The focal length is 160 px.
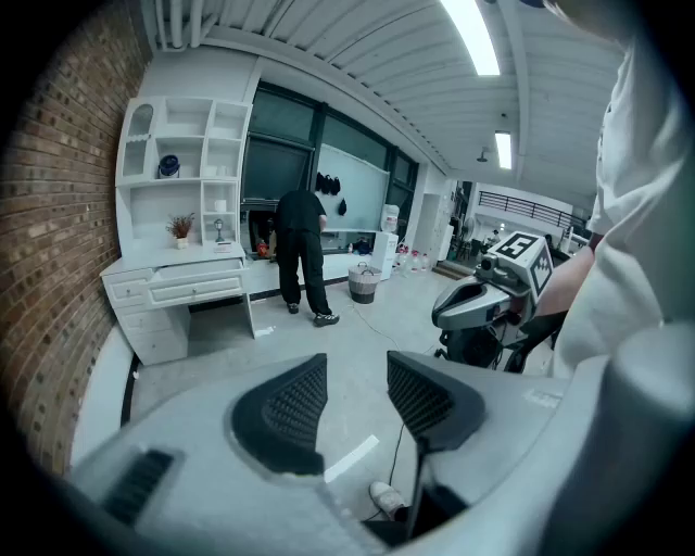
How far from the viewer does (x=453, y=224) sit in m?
4.663

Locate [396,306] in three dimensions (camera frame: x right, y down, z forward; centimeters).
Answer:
(62.1, 41.1, 214.4)

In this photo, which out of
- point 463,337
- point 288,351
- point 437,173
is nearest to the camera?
point 463,337

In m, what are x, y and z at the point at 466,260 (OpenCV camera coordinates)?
(4.132, -0.585, 5.150)

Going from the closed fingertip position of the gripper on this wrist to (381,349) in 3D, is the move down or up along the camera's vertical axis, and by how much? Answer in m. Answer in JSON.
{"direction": "down", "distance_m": 0.609}

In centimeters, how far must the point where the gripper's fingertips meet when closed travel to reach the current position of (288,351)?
134.2

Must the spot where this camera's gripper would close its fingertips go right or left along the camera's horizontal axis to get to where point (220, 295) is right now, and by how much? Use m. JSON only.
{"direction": "left", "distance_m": 0.712}

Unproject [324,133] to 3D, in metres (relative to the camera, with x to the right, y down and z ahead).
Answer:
(-0.373, -2.008, 1.843)

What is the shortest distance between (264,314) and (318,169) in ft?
6.551

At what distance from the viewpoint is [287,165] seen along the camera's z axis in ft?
5.780

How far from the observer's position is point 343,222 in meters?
2.672

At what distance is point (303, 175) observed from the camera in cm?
196.4

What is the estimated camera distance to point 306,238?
4.378ft

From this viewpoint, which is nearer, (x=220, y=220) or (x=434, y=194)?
(x=220, y=220)

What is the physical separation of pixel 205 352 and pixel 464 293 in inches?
63.67

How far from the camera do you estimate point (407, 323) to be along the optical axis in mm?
1826

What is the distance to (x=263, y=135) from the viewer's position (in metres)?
1.343

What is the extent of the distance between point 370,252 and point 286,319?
2099 mm

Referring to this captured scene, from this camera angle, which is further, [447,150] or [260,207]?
[447,150]

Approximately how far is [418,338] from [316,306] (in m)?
1.099

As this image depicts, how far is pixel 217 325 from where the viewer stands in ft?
4.191

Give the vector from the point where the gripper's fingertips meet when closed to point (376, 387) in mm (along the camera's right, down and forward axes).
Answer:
(173, 738, 922)

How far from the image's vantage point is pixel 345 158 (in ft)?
7.231

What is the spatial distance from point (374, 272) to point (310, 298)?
96.4cm

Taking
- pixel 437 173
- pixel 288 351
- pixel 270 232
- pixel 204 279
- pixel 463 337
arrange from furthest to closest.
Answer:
pixel 437 173 → pixel 270 232 → pixel 288 351 → pixel 204 279 → pixel 463 337

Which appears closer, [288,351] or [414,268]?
[288,351]

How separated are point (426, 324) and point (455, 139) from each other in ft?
11.081
